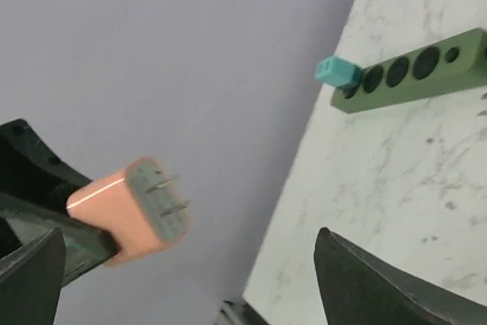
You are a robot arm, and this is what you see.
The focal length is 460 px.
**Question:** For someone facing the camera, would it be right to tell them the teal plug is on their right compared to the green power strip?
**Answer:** yes

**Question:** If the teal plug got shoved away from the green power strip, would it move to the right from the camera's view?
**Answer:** no

